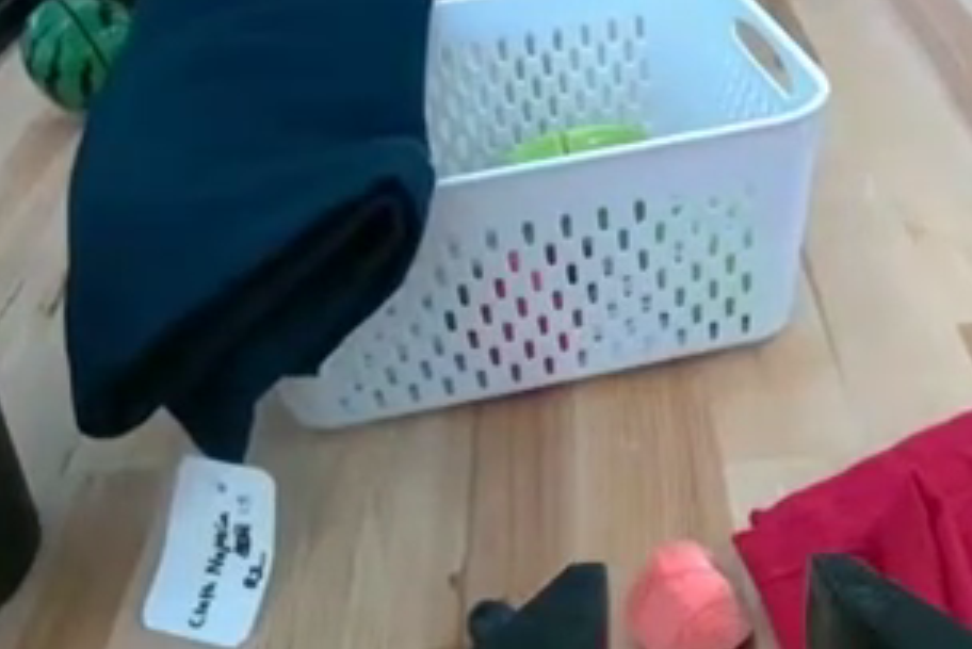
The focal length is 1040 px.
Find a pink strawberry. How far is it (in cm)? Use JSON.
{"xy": [689, 605], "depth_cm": 25.5}
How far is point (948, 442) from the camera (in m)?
0.306
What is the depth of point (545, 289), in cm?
31.4
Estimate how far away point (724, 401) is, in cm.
34.0
